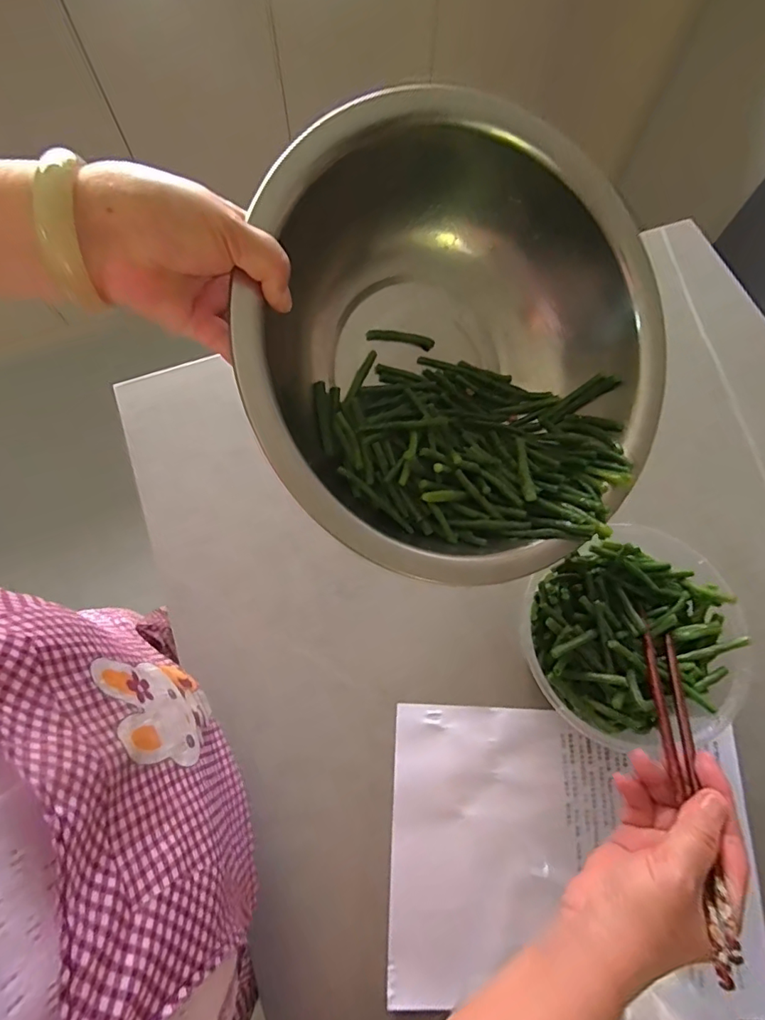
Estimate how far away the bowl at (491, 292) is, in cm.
37.4
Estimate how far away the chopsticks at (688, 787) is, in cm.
32.3
